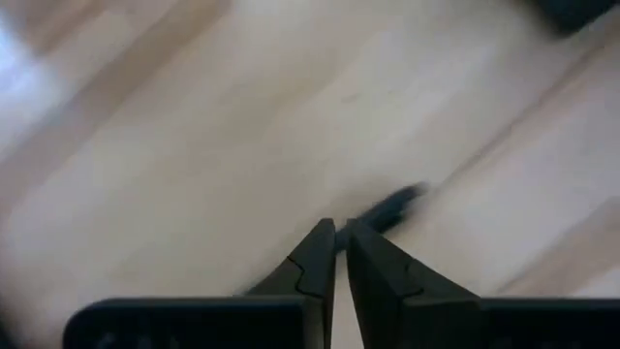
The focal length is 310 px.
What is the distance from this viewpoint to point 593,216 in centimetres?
15.6

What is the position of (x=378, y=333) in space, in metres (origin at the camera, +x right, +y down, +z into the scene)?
(0.015, 0.035, 0.070)

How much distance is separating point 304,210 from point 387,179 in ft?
0.14

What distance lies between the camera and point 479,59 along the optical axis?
0.523ft

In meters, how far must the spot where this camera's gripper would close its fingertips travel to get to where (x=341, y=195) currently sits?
0.05

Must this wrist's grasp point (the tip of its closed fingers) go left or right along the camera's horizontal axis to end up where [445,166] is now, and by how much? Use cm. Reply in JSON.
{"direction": "right", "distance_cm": 5.6}

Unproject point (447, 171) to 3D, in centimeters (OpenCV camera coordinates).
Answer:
(6.7, -0.3, 15.7)

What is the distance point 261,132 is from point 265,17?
2.33 inches

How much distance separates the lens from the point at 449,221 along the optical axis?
0.511 feet

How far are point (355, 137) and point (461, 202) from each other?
0.205ft

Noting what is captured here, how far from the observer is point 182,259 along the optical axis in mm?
155

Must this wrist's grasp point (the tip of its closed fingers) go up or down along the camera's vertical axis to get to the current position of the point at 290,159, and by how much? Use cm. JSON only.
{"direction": "up", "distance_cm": 2.8}

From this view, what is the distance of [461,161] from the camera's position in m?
0.16

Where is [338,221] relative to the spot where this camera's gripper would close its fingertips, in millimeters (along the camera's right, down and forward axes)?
(3, 3, 46)

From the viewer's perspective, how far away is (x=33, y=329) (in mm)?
154

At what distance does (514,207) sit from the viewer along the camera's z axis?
15.6 centimetres

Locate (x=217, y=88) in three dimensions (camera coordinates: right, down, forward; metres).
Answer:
(-0.048, -0.045, 0.159)

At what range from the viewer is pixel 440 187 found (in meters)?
0.16

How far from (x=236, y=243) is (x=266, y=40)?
10.4 centimetres

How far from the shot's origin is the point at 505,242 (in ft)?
0.51

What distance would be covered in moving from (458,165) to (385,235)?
0.167ft

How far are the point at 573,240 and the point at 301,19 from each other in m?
0.18
